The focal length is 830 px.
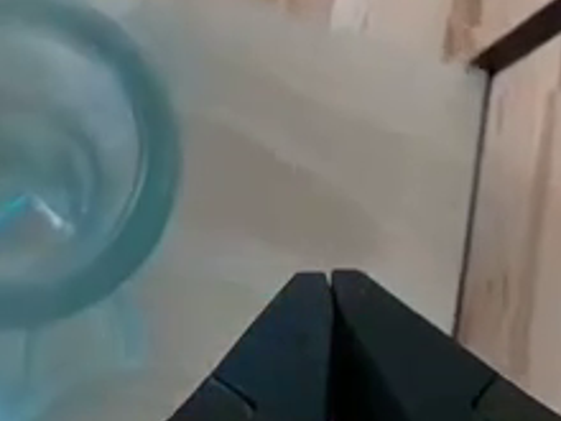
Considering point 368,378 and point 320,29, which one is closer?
point 368,378

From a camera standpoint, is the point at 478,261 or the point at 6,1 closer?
the point at 6,1

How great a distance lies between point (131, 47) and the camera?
226 millimetres

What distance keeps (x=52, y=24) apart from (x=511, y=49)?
5.18 inches

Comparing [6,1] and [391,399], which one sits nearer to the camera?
[391,399]

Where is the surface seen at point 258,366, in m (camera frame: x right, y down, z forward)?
(-0.002, 0.014, 0.077)

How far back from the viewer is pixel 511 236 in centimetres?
29.7

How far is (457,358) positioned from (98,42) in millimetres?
170

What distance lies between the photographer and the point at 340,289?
9.9 centimetres

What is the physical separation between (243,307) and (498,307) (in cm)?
11.1

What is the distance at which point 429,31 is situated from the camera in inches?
12.10

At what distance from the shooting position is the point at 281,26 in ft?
0.787

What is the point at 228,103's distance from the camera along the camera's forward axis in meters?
0.230

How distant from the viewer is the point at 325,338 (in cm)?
8.3

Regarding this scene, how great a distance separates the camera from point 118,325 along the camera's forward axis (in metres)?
0.209

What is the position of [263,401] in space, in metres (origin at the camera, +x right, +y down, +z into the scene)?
(-0.001, 0.016, 0.070)

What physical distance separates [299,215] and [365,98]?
0.042 metres

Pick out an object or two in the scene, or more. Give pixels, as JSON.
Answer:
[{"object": "clear vase", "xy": [3, 162]}]
